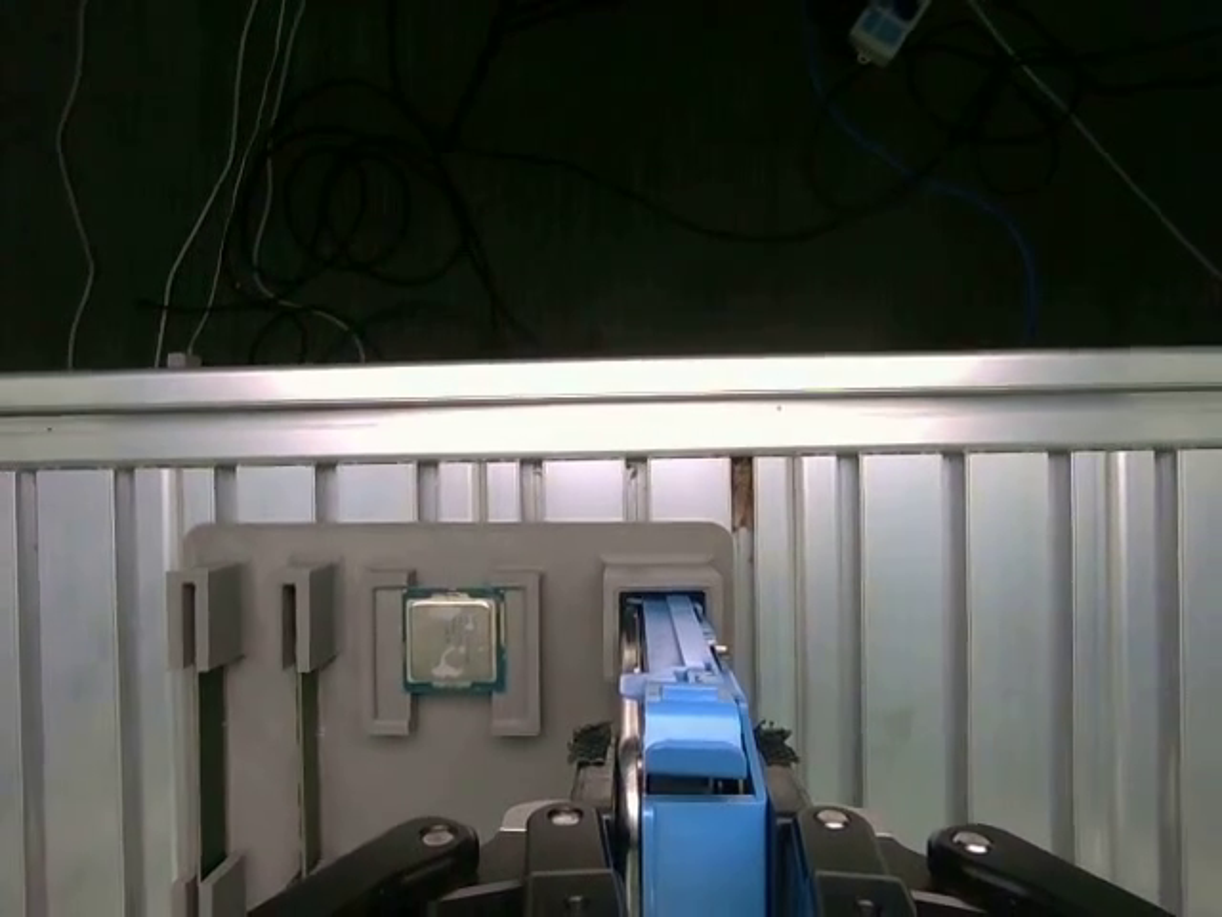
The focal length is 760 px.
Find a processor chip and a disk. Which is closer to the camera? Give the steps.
Processor chip: at (453, 637), depth ≈ 26.8 cm
Disk: at (692, 757), depth ≈ 13.2 cm
Depths: 13.2 < 26.8
Closer to the camera: disk
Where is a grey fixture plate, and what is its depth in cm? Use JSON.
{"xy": [552, 572], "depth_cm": 27.9}
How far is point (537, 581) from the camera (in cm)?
27.2
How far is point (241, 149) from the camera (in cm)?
113.6
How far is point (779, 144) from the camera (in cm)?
110.9
